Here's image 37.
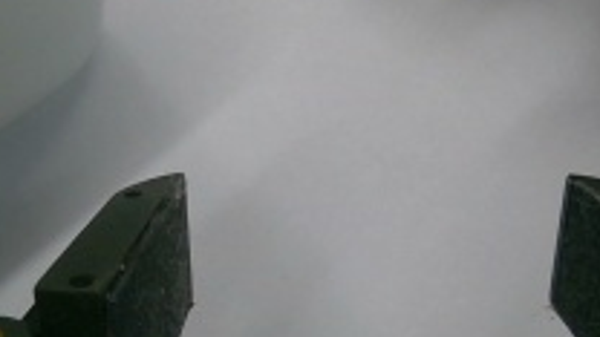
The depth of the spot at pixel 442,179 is twenty centimetres.
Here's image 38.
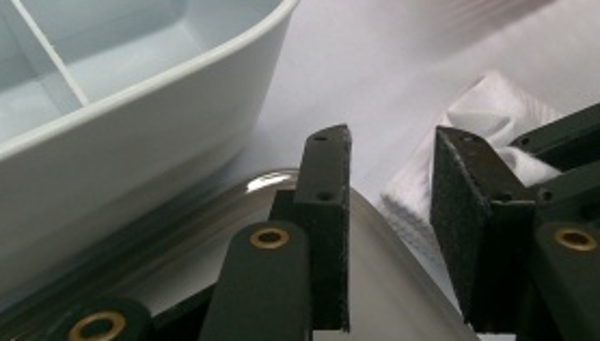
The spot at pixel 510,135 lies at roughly fifteen centimetres from the camera.
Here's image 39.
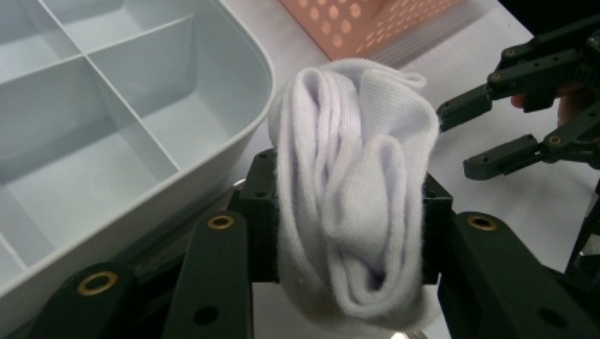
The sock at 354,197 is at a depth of seven centimetres.
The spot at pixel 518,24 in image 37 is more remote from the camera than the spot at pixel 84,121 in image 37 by six centimetres.
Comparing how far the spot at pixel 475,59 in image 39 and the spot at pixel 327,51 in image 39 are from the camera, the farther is the spot at pixel 475,59 in image 39.
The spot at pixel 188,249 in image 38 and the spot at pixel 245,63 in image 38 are seven centimetres apart.
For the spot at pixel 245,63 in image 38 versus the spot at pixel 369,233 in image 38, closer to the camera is the spot at pixel 245,63 in image 38.
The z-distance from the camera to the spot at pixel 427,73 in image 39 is thirty-one centimetres.
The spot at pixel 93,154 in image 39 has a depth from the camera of seventeen centimetres.
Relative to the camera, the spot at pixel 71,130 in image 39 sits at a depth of seventeen centimetres.
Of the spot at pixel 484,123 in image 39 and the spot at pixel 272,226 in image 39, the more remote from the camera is the spot at pixel 484,123 in image 39.
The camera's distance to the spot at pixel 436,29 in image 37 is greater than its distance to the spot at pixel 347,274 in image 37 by six centimetres.
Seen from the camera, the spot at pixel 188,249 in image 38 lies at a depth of fifteen centimetres.
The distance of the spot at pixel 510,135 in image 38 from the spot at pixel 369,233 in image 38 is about six centimetres.
